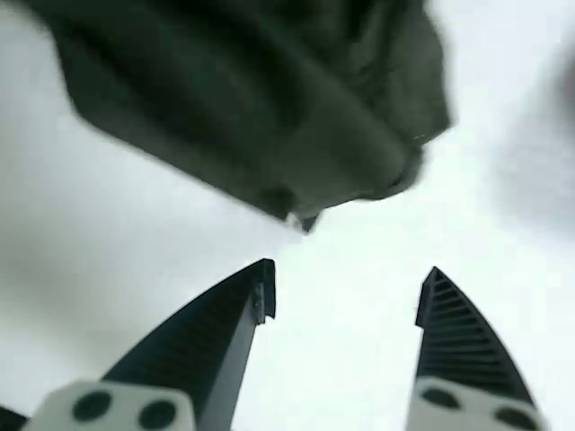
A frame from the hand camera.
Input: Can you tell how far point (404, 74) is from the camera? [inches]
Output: The depth is 6.0 in.
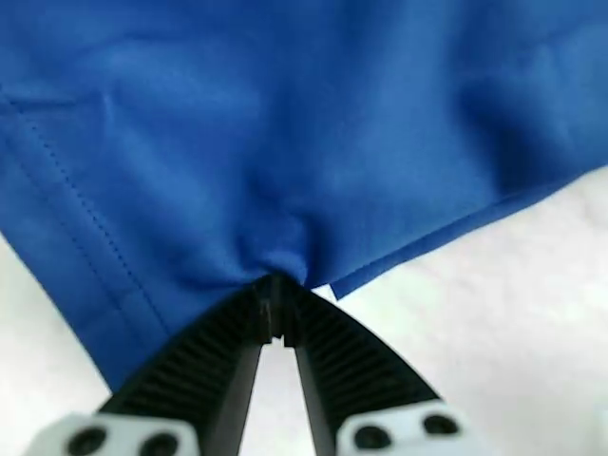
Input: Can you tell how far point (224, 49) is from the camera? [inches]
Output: The depth is 4.6 in.
